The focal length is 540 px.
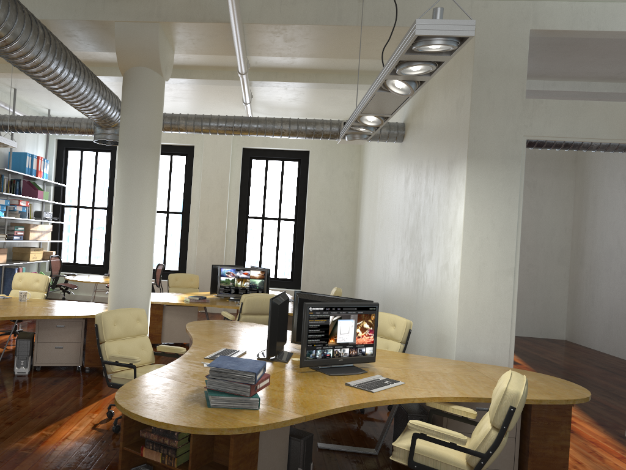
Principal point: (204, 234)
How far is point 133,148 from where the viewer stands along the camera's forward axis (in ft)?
21.0

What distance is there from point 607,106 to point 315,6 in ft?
10.4

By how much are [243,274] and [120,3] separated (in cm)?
457

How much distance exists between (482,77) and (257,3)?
2.52m

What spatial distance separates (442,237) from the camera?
20.8ft

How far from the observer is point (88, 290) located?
13289 millimetres

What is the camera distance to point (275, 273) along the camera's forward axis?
13099 mm

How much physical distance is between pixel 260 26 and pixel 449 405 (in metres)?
4.32

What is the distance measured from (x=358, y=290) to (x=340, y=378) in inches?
311

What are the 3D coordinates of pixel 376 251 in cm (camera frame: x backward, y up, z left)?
(-1010, -31, -320)

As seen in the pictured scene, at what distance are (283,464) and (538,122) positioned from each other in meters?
4.46

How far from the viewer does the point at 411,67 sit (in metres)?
3.34

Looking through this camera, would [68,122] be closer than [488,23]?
No

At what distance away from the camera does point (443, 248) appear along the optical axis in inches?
248

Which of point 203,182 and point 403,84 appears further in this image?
point 203,182

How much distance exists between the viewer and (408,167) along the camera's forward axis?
26.7ft

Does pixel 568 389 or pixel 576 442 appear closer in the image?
pixel 568 389

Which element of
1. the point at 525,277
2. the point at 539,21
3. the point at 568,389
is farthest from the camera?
the point at 525,277

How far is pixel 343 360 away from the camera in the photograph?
4420mm

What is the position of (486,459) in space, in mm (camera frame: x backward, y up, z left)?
(-3178, -1313, -1651)

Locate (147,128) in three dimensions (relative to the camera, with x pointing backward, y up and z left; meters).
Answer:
(-6.44, 1.26, 0.68)

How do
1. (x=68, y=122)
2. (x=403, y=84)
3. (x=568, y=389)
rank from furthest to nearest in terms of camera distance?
(x=68, y=122), (x=568, y=389), (x=403, y=84)

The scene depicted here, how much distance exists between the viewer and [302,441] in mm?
3708
